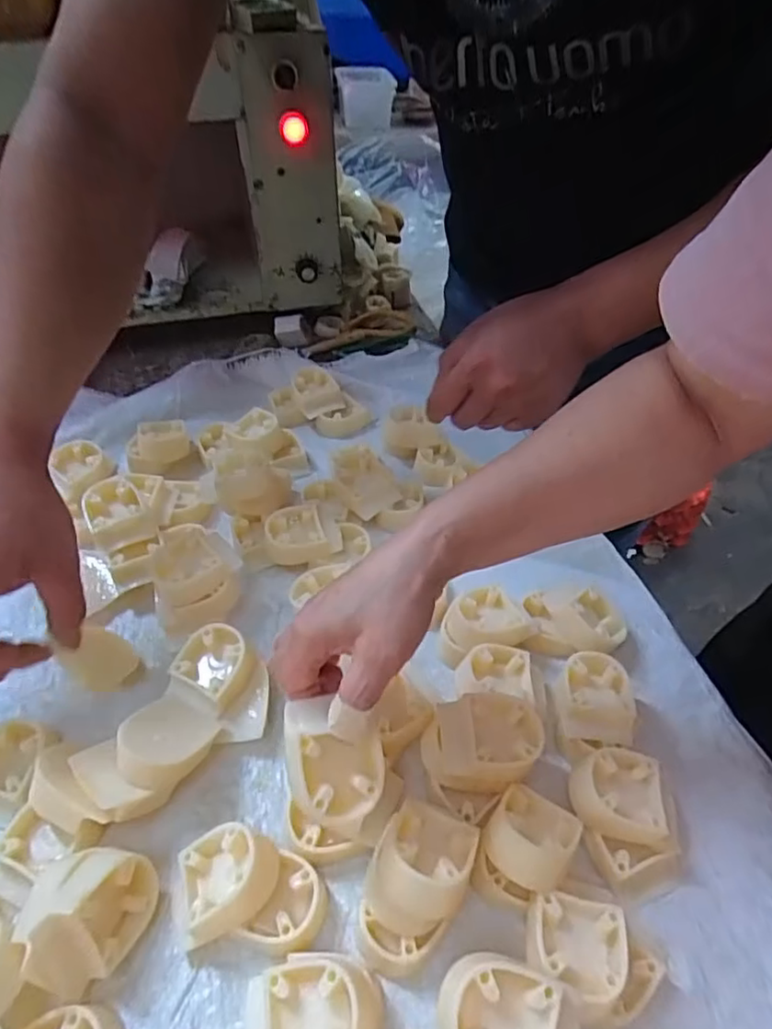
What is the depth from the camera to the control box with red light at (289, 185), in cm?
68.4
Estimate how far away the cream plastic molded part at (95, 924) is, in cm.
32.5
